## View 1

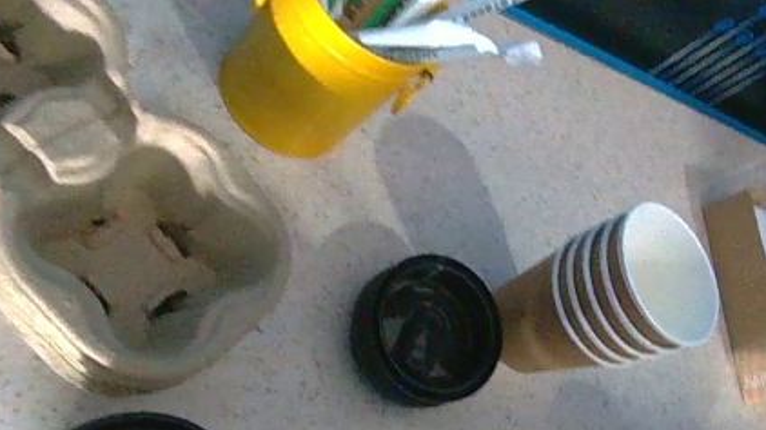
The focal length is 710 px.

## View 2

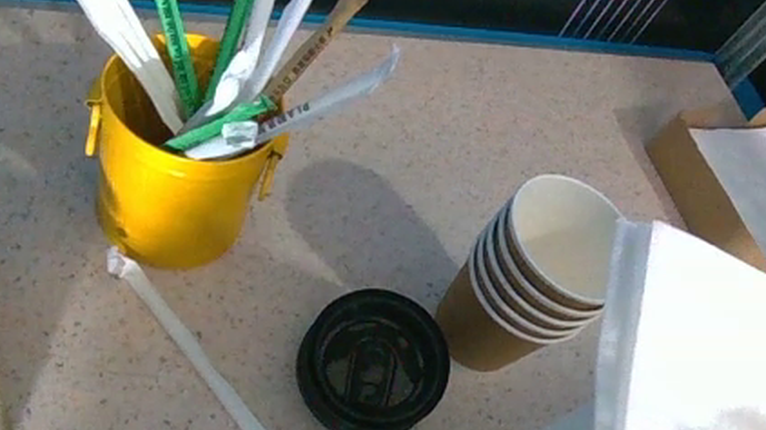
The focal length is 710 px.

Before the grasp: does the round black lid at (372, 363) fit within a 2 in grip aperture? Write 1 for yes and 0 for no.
0
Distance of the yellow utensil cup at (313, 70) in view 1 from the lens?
15 in
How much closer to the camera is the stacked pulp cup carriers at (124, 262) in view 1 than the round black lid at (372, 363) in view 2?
5 in
